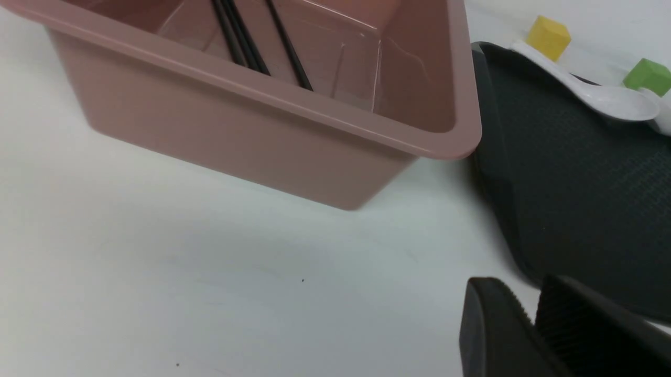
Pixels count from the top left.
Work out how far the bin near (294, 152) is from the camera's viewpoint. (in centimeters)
~23.9 cm.
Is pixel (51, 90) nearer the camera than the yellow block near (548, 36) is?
Yes.
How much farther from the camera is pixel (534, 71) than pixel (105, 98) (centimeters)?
~27.0 cm.
